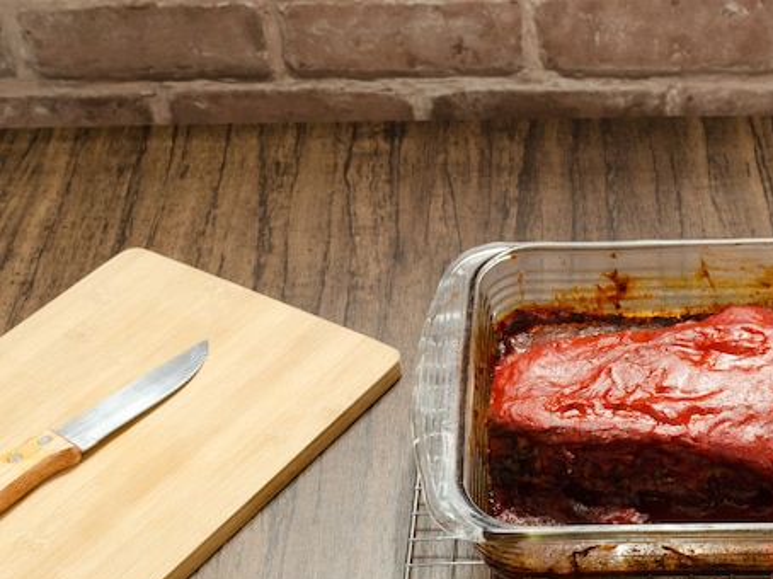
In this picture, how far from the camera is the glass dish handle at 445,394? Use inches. roughly 32.5 in
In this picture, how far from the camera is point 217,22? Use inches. roughly 44.8 in
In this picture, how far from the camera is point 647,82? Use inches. roughly 45.4 in
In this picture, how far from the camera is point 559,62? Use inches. roughly 45.1 in
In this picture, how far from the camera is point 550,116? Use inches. roughly 46.4 in
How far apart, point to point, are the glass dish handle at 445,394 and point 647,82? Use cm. roughly 40.6 cm
